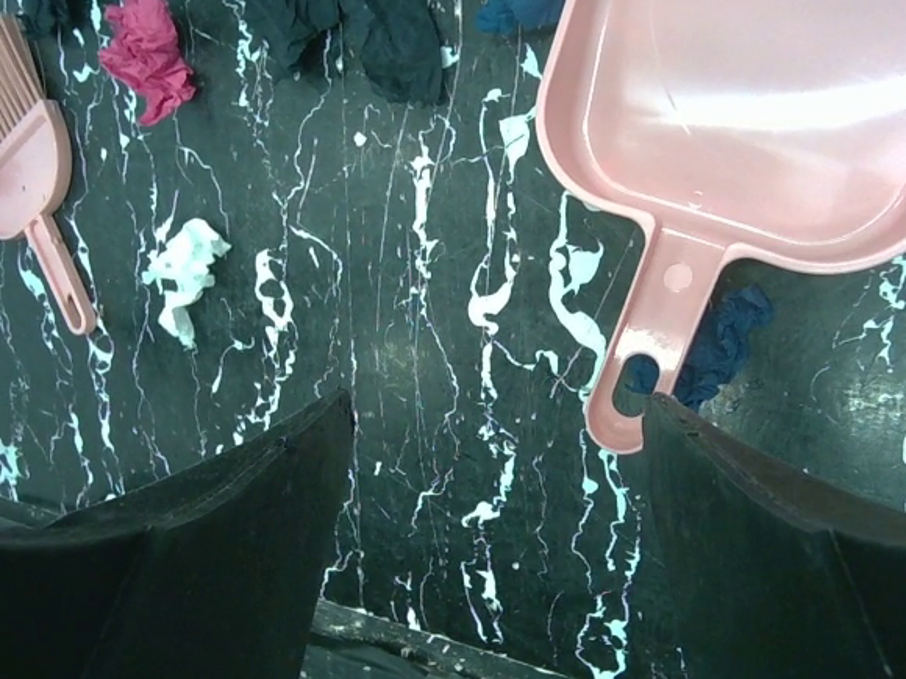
Query: To drag a selection box from the center of the pink dustpan seen at (781, 86) to the center of the dark blue scrap seen at (727, 344) in top-origin pixel coordinates, would the y displacement be positive or negative?
Result: positive
Query: If the left and right halves of the photo were swapped, would the dark blue scrap seen at (727, 344) end up in the right half?
Result: no
